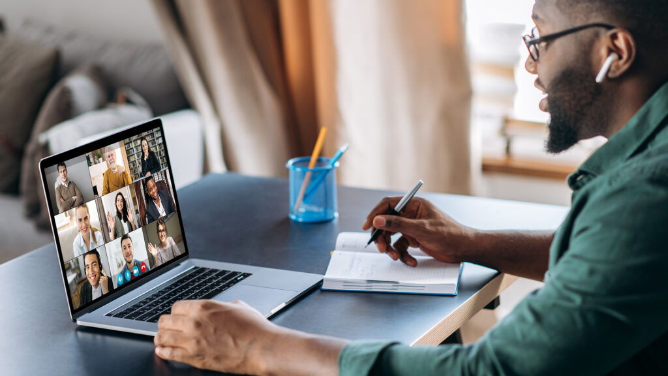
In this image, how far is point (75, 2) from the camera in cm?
337

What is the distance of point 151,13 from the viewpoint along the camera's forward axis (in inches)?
125

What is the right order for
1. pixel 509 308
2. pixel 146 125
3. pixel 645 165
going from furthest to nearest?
pixel 509 308
pixel 146 125
pixel 645 165

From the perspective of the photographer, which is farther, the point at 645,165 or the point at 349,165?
the point at 349,165

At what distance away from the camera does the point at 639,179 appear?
0.77 meters

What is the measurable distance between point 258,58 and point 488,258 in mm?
1820

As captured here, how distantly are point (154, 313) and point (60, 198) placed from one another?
222 mm

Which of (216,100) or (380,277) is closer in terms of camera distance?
(380,277)

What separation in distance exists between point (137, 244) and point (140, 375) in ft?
0.90

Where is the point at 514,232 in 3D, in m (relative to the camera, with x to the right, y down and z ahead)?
(0.33, 0.08, 1.27)

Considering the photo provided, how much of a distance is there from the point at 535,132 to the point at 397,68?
66 centimetres

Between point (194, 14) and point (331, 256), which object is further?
point (194, 14)

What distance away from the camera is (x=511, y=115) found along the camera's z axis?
2830 millimetres

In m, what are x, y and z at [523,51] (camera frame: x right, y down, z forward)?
(0.73, -0.53, 2.68)

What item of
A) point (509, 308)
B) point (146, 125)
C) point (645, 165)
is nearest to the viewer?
point (645, 165)

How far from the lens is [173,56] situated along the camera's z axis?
2.74m

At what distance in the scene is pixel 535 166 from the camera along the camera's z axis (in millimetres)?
2754

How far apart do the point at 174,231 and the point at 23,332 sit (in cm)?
29

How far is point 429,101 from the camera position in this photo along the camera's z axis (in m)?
2.53

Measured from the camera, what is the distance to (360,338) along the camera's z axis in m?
0.98

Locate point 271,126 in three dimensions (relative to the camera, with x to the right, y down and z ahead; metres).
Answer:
(-0.26, -0.25, 2.83)

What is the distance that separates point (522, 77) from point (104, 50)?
1.78 m

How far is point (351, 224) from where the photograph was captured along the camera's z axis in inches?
57.5
